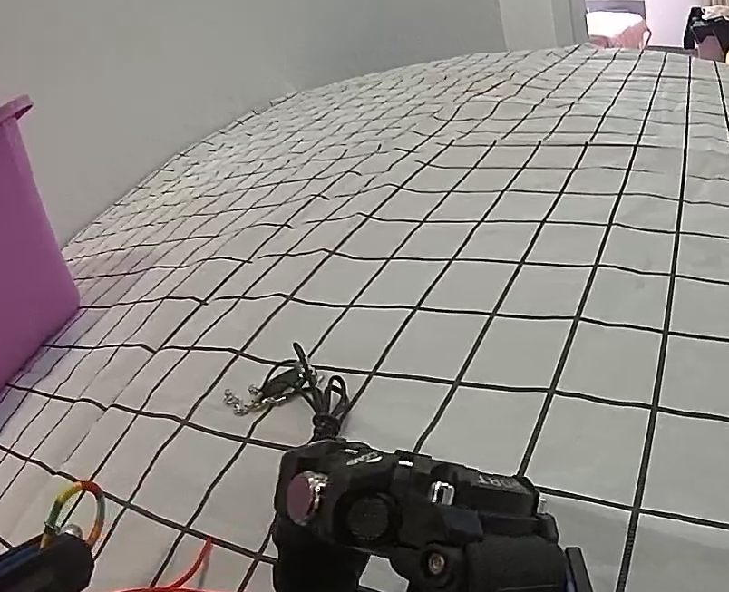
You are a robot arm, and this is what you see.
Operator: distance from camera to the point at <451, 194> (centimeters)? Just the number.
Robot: 38.5
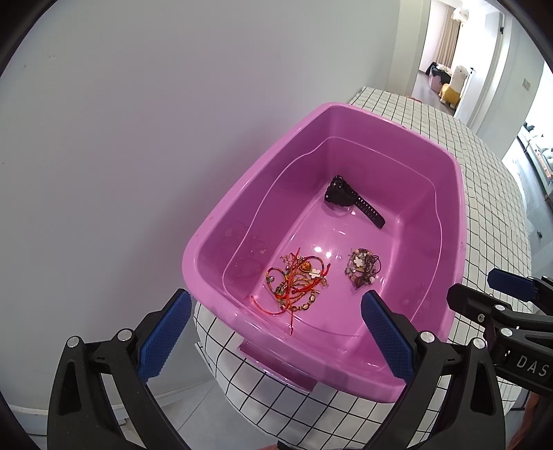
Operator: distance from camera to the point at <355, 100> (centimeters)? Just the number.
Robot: 64.6
